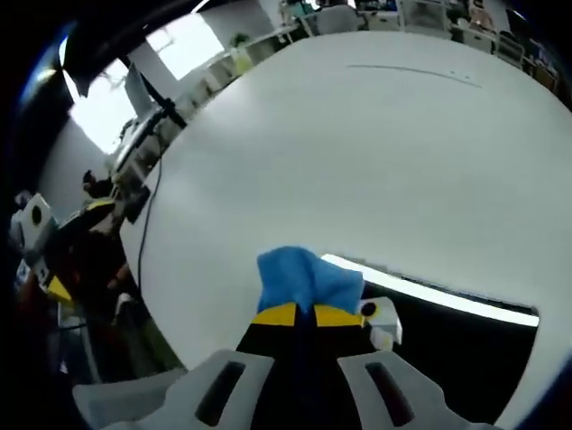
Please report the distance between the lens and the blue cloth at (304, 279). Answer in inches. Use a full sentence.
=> Seen from the camera, the blue cloth at (304, 279) lies at a depth of 4.4 inches.
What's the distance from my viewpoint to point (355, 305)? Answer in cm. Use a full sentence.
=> The estimated depth of point (355, 305) from the camera is 10.1 centimeters.
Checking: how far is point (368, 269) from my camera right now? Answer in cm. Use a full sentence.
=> Point (368, 269) appears at a camera distance of 12.2 centimeters.
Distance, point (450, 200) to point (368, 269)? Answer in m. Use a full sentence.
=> The 3D distance between point (450, 200) and point (368, 269) comes to 0.099 meters.
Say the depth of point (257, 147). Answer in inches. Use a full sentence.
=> In camera coordinates, point (257, 147) has a depth of 10.1 inches.
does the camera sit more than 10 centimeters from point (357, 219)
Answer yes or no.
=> Yes
